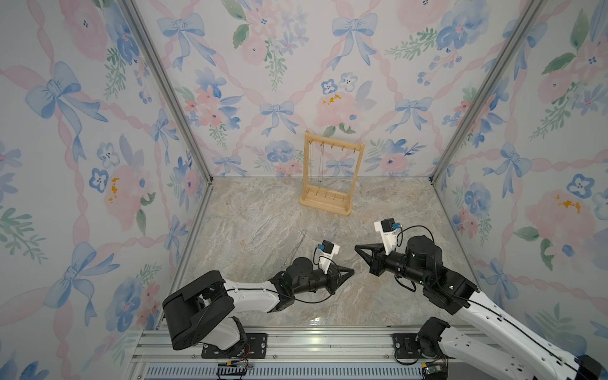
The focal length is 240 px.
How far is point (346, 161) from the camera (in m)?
1.183
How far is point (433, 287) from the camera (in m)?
0.537
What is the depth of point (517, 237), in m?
0.772
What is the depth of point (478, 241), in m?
0.950
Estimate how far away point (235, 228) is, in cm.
104.2
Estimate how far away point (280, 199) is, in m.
1.152
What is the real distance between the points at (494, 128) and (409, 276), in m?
0.713
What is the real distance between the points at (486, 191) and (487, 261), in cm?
26.7
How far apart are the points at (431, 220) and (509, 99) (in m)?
0.524
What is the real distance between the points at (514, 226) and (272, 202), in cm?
93.0
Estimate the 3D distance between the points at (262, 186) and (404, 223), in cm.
70.0
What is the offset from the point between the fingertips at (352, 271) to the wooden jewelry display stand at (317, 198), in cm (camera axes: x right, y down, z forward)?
-10.0, -23.9, 35.4
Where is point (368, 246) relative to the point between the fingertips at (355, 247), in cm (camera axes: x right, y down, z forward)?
2.7, -1.1, -4.4
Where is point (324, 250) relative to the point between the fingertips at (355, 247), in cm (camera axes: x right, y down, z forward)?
-9.3, 0.6, -0.7
